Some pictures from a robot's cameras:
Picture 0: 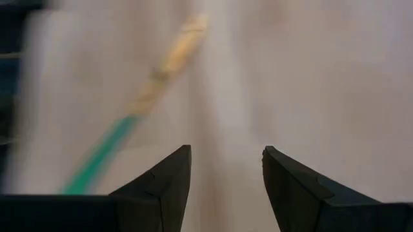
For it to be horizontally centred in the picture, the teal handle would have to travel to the right.
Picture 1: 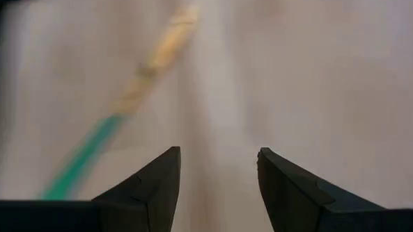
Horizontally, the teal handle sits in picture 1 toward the left.
